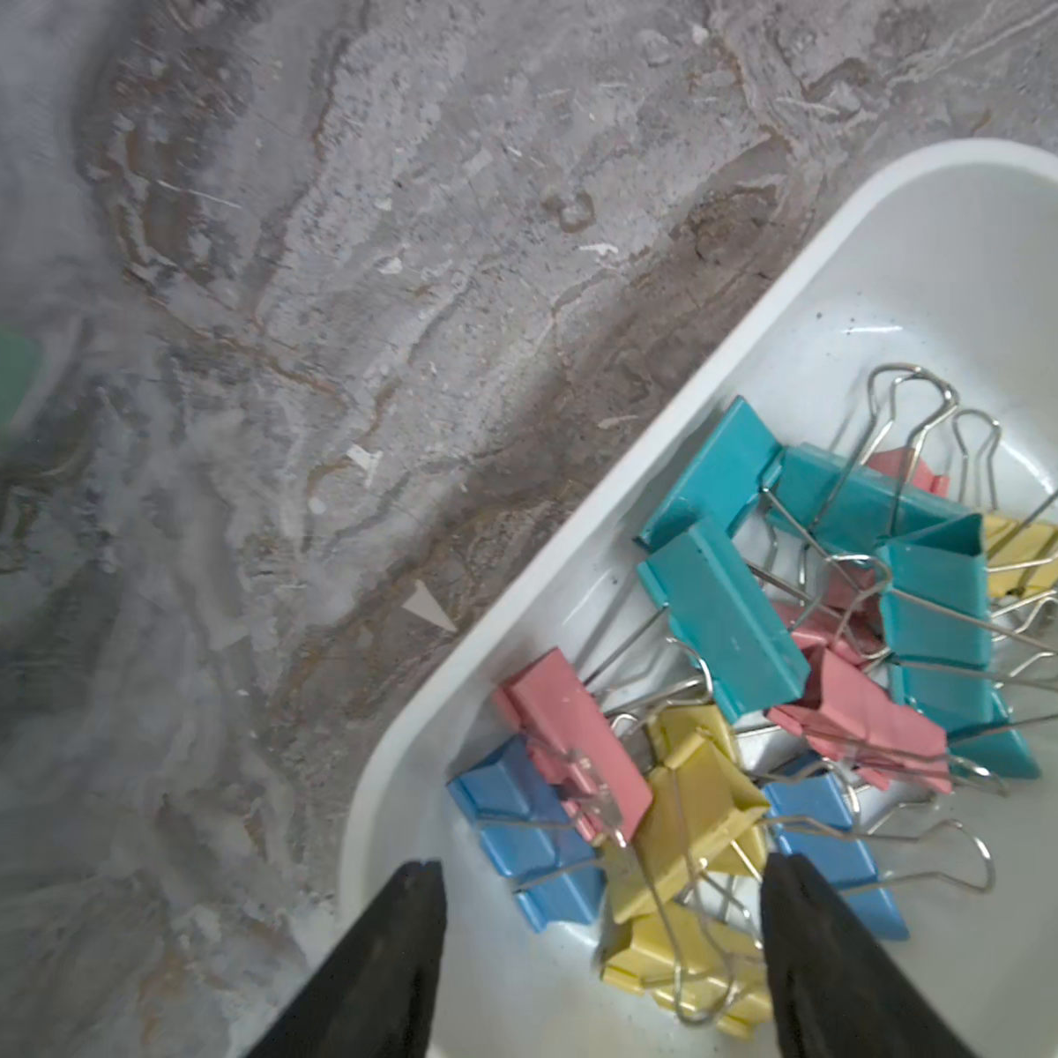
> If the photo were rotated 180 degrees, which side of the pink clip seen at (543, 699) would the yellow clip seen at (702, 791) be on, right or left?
Left.
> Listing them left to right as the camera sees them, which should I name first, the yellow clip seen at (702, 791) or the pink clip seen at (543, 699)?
The pink clip.
